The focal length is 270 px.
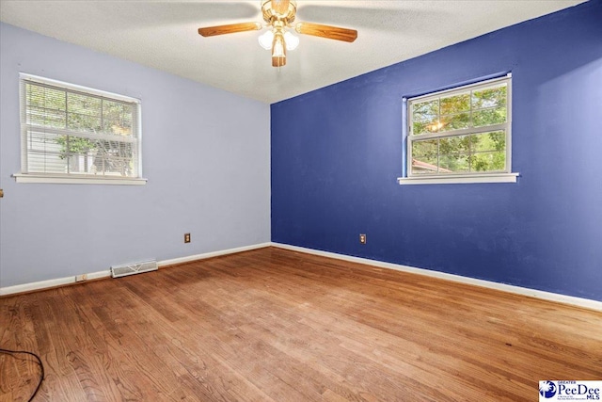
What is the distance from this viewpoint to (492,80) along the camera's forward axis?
8.93ft

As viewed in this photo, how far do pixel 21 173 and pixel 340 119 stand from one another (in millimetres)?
3534

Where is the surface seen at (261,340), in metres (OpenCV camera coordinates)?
(-0.25, 0.89, 1.74)

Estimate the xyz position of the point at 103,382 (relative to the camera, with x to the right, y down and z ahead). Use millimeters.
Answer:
(-971, 895, 1350)

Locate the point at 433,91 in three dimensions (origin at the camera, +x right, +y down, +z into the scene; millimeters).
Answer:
(1487, -1228, 3082)

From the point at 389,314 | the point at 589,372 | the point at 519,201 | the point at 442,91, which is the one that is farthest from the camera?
the point at 442,91

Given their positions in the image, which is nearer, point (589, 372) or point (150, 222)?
point (589, 372)

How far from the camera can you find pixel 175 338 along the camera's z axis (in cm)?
176

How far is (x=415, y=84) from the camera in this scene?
3168 millimetres

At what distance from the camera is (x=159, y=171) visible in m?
3.48

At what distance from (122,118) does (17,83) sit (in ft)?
2.89

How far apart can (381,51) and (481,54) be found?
0.97 m

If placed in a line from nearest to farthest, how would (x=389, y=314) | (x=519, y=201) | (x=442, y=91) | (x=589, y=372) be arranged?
(x=589, y=372)
(x=389, y=314)
(x=519, y=201)
(x=442, y=91)

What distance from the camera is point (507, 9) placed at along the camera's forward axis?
2318mm

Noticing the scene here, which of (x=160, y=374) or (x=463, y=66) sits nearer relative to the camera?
(x=160, y=374)

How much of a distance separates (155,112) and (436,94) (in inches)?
133

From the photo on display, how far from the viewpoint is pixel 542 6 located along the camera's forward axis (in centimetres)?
227

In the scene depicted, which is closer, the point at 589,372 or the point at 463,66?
the point at 589,372

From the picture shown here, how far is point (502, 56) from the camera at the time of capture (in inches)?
102

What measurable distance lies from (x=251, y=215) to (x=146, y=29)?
9.08ft

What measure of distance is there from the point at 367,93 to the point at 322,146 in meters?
0.96

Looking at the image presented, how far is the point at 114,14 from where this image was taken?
2.36 metres

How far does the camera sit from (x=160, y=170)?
349 cm
